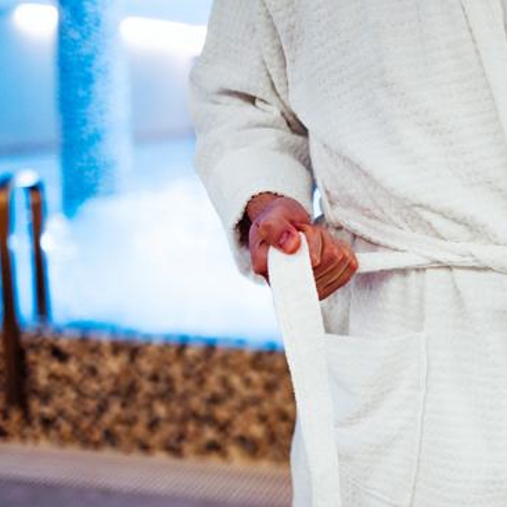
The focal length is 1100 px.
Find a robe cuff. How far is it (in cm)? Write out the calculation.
Position in the image: (247, 187)
Edge pixels: (227, 243), (276, 151)
Span in pixels = √((276 − 227)² + (243 − 151)²) = 104 px
Physical span ≈ 12.7 cm
Depth = focal length × physical span / span in pixels = 1100 × 12.7 / 104 = 134.3 cm
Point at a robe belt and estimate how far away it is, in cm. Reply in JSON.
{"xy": [455, 250], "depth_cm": 125.3}
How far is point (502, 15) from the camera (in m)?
1.22
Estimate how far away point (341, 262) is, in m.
1.22
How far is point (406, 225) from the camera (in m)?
1.29
